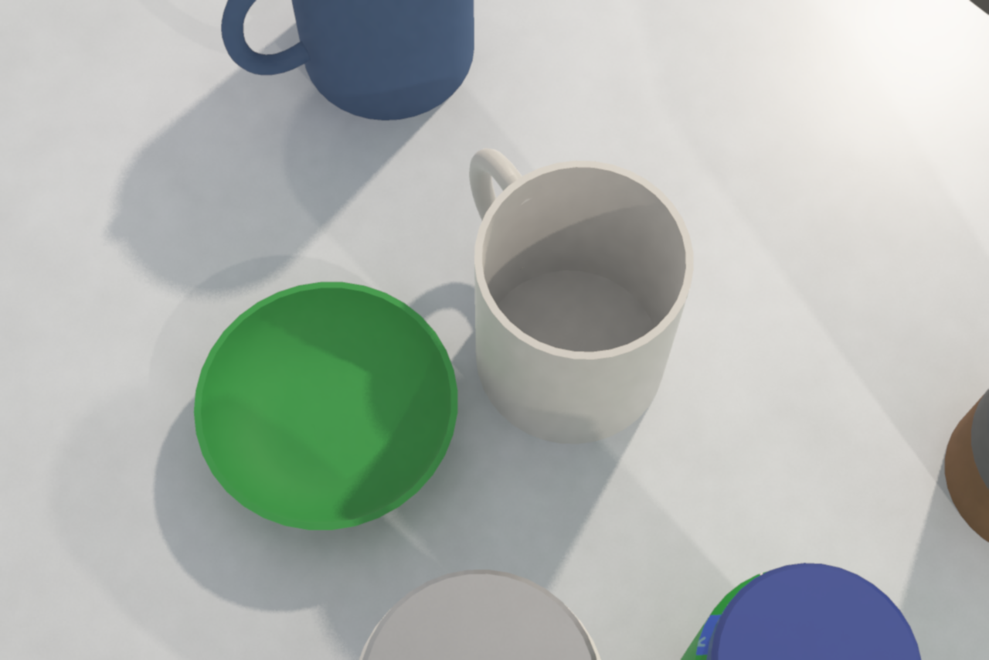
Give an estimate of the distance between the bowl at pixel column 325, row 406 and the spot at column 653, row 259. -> 0.159 m
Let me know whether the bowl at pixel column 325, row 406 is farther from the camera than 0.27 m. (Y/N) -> Y
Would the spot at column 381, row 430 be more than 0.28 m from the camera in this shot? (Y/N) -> Y
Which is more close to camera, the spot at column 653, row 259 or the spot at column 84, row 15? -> the spot at column 653, row 259
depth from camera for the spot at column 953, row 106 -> 0.737 m
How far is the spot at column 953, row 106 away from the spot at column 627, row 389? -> 0.247 m
